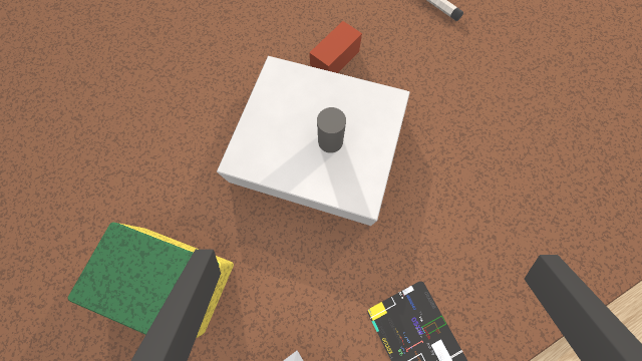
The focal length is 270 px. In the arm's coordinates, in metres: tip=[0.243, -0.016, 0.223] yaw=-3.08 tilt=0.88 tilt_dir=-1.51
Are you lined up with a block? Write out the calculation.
Block: at (336, 48)
Going straight down, the gripper lands at: (343, 264)
Offset right in the picture ≈ -0.007 m
Offset up in the picture ≈ 0.206 m
Picture right, in the arm's axes = (cos(yaw), sin(yaw)) = (cos(-3.08), sin(-3.08)) = (-0.998, -0.062)
Picture up, in the arm's axes = (-sin(yaw), cos(yaw)) = (0.062, -0.998)
Move = offset right × picture right + offset up × picture up = -0.007 × (-0.998, -0.062) + 0.206 × (0.062, -0.998) = (0.020, -0.205) m
Goal = tip + move = (0.243, -0.016) + (0.020, -0.205) = (0.263, -0.221) m
Length of the move = √(0.020² + (-0.205)²) = 0.206 m
Lined up (within 0.02 m)? 0.206 ≥ 0.02, so no
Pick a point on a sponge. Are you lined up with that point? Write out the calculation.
Sponge: at (136, 276)
Going straight down, the gripper lands at: (343, 264)
Offset right in the picture ≈ -0.153 m
Offset up in the picture ≈ -0.011 m
Picture right, in the arm's axes = (cos(yaw), sin(yaw)) = (cos(-3.08), sin(-3.08)) = (-0.998, -0.062)
Picture up, in the arm's axes = (-sin(yaw), cos(yaw)) = (0.062, -0.998)
Move = offset right × picture right + offset up × picture up = -0.153 × (-0.998, -0.062) + (-0.011) × (0.062, -0.998) = (0.152, 0.020) m
Goal = tip + move = (0.243, -0.016) + (0.152, 0.020) = (0.395, 0.004) m
Length of the move = √(0.152² + 0.020²) = 0.153 m
Lined up (within 0.02 m)? 0.153 ≥ 0.02, so no
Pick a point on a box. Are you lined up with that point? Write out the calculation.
Box: at (294, 150)
Going straight down, the gripper lands at: (343, 264)
Offset right in the picture ≈ -0.043 m
Offset up in the picture ≈ 0.092 m
Picture right, in the arm's axes = (cos(yaw), sin(yaw)) = (cos(-3.08), sin(-3.08)) = (-0.998, -0.062)
Picture up, in the arm's axes = (-sin(yaw), cos(yaw)) = (0.062, -0.998)
Move = offset right × picture right + offset up × picture up = -0.043 × (-0.998, -0.062) + 0.092 × (0.062, -0.998) = (0.049, -0.089) m
Goal = tip + move = (0.243, -0.016) + (0.049, -0.089) = (0.292, -0.105) m
Length of the move = √(0.049² + (-0.089)²) = 0.102 m
Lined up (within 0.02 m)? 0.102 ≥ 0.02, so no
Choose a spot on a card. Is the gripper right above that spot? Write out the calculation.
Card: at (414, 327)
Going straight down, the gripper lands at: (343, 264)
Offset right in the picture ≈ 0.057 m
Offset up in the picture ≈ -0.048 m
Picture right, in the arm's axes = (cos(yaw), sin(yaw)) = (cos(-3.08), sin(-3.08)) = (-0.998, -0.062)
Picture up, in the arm's axes = (-sin(yaw), cos(yaw)) = (0.062, -0.998)
Move = offset right × picture right + offset up × picture up = 0.057 × (-0.998, -0.062) + (-0.048) × (0.062, -0.998) = (-0.060, 0.044) m
Goal = tip + move = (0.243, -0.016) + (-0.060, 0.044) = (0.183, 0.028) m
Length of the move = √((-0.060)² + 0.044²) = 0.074 m
Lined up (within 0.02 m)? 0.074 ≥ 0.02, so no
